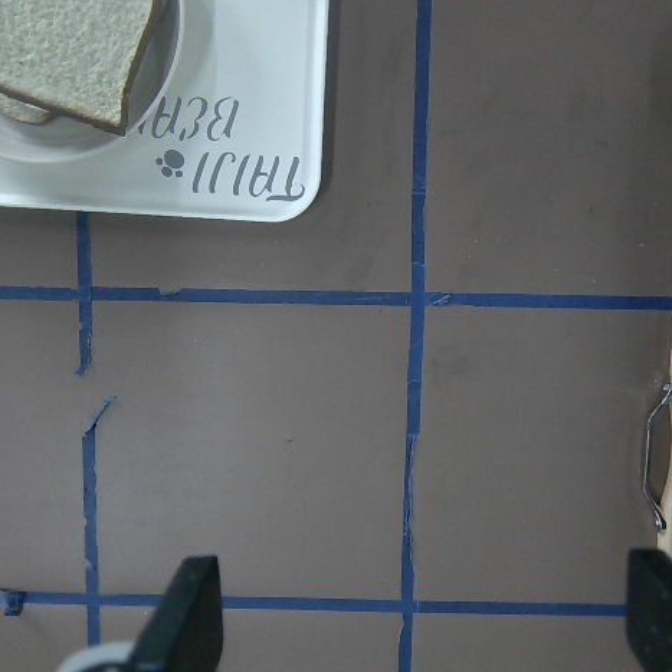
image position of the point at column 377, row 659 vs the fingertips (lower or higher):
lower
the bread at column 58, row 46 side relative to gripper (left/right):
left
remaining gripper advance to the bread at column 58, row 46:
28.3 centimetres
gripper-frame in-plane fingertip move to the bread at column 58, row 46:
20.9 centimetres left, 20.4 centimetres up
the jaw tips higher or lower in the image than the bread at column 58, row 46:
lower
